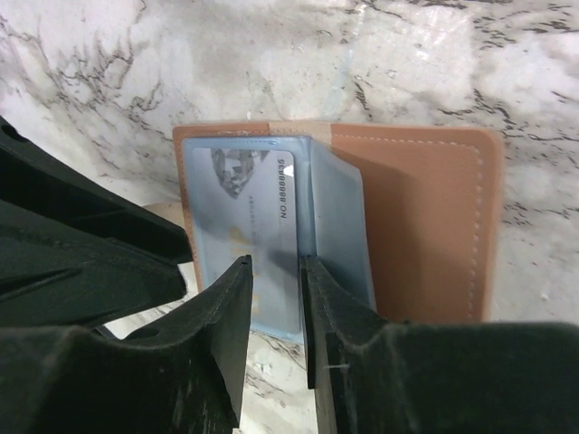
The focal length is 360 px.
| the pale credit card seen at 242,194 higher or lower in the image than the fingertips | higher |
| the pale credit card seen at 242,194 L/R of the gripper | left |
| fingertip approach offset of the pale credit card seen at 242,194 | 0.03 m |
